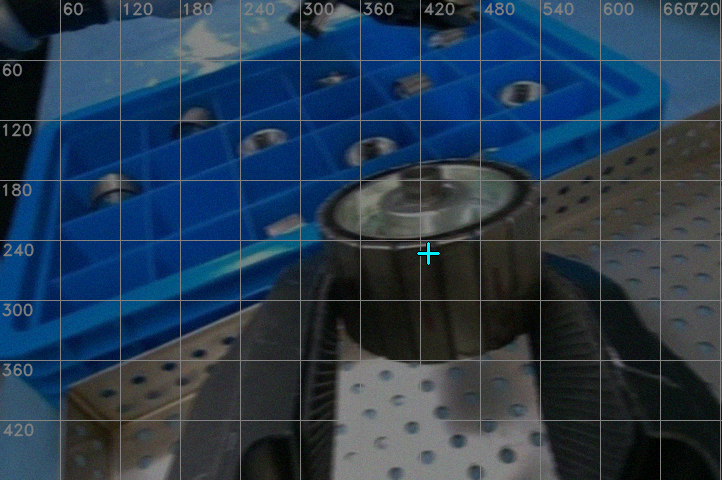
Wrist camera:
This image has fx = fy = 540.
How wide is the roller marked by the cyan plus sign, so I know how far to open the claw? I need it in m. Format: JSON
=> {"answer_m": 0.034}
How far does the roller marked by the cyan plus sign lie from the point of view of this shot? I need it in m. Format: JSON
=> {"answer_m": 0.076}
